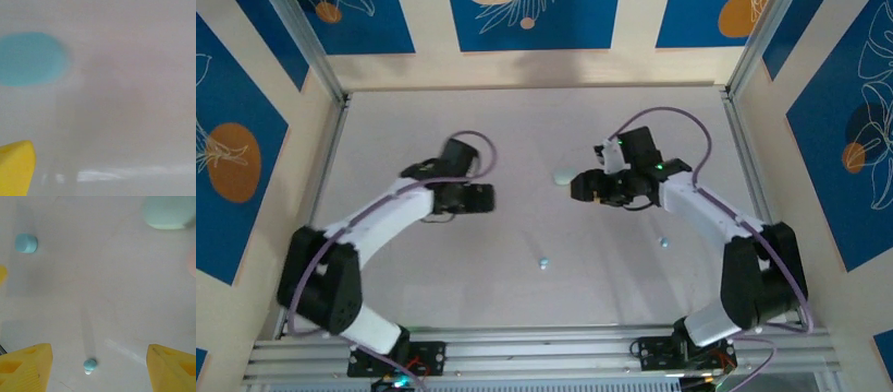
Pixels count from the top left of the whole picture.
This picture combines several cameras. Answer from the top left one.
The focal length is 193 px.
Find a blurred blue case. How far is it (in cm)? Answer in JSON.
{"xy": [25, 59], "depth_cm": 16.7}
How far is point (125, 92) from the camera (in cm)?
17.7
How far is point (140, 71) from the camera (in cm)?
17.7
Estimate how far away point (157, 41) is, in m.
0.177
